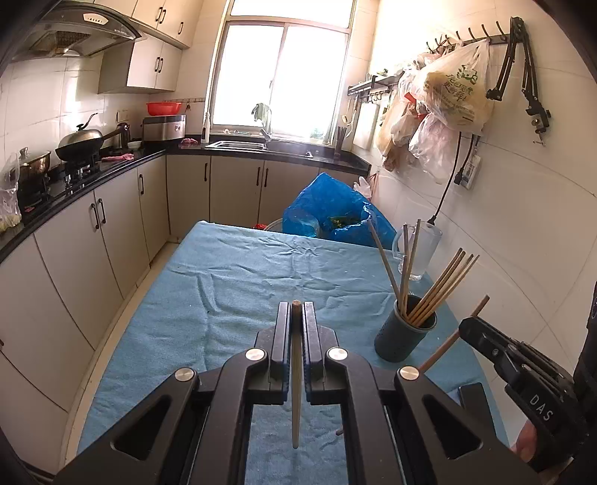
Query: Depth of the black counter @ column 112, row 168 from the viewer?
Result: 849 mm
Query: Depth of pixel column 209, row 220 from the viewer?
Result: 1639 mm
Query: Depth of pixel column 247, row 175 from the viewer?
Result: 1465 mm
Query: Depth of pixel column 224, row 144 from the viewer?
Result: 1563 mm
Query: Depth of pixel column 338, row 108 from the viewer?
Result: 1697 mm
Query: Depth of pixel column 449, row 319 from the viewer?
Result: 460 mm
